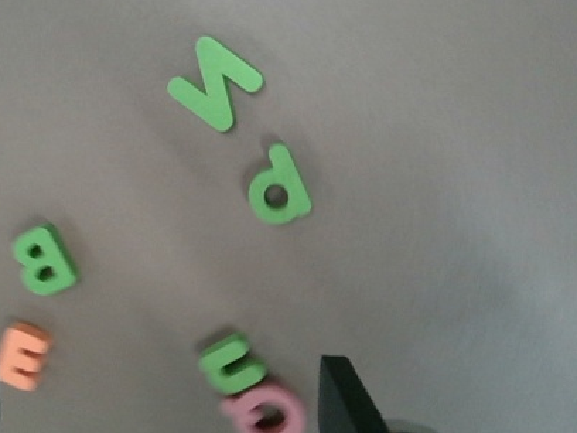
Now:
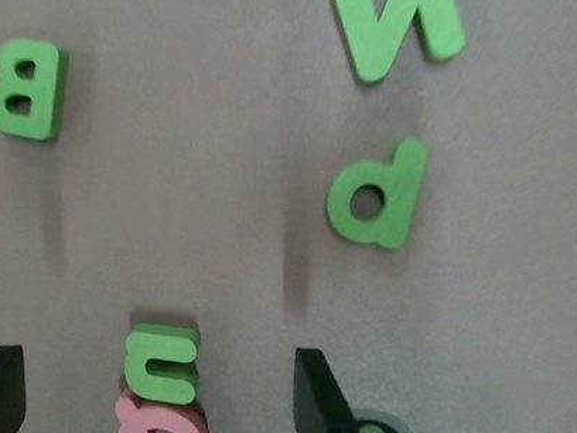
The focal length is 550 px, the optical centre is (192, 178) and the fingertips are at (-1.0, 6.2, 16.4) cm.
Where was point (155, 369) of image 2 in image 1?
[229, 371]
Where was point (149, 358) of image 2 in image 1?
[221, 367]
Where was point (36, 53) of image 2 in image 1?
[34, 237]
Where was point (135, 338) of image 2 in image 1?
[205, 361]
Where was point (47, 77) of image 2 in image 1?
[50, 247]
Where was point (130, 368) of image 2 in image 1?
[214, 381]
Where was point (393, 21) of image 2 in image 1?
[215, 90]
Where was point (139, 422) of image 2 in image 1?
[241, 410]
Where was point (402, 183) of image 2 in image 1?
[286, 172]
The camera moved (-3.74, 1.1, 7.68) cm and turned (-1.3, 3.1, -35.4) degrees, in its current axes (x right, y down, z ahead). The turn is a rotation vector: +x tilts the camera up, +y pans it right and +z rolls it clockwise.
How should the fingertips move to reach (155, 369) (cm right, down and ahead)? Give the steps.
Same point in image 1: (229, 371)
Lens distortion: small
Corrected for the turn = (229, 371) rotated by (1.3, -3.1, 35.4) degrees = (87, 335)
Disparity in x = 87 - 155 = -68 px
Pixels from centre = 87 - 192 = -105 px
Depth = (focal length * move right - pixels from centre * move ahead) / disparity = (550 * (-3.74) - (-105) * 7.68) / (-68) = (-2057 - (-806.4)) / (-68) = -1250.6 / (-68) = 18.4 cm
Right of the camera = (x - centre x) * depth / focal length = (155 - 192) * 18.4 / 550 = -1.2 cm
Down from the camera = (y - centre y) * depth / focal length = (369 - 178) * 18.4 / 550 = 6.4 cm
From the fingertips = (right, down, depth) - fingertips = (-1.2, 6.4, 18.4) - (-1.0, 6.2, 16.4) = (-0.2, 0.2, 2.0) cm
Would closing now pinch that exact spot? no
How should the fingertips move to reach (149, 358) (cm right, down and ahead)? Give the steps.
Same point in image 1: (221, 367)
Lens distortion: small
Corrected for the turn = (221, 367) rotated by (1.3, -3.1, 35.4) degrees = (82, 328)
Disparity in x = 82 - 149 = -67 px
Pixels from centre = 82 - 192 = -110 px
Depth = (focal length * move right - pixels from centre * move ahead) / disparity = (550 * (-3.74) - (-110) * 7.68) / (-67) = (-2057 - (-844.8)) / (-67) = -1212.2 / (-67) = 18.1 cm
Right of the camera = (x - centre x) * depth / focal length = (149 - 192) * 18.1 / 550 = -1.4 cm
Down from the camera = (y - centre y) * depth / focal length = (358 - 178) * 18.1 / 550 = 5.9 cm
From the fingertips = (right, down, depth) - fingertips = (-1.4, 5.9, 18.1) - (-1.0, 6.2, 16.4) = (-0.4, -0.3, 1.7) cm
Would closing now pinch that exact spot? no
